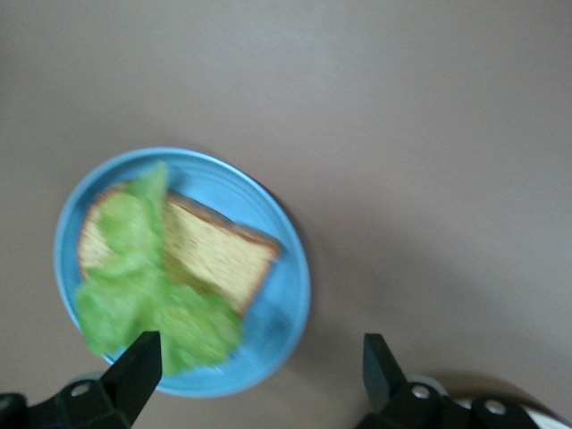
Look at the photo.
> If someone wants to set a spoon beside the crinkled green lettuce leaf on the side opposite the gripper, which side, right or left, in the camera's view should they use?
Left
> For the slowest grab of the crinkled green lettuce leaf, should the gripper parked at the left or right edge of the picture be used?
Right
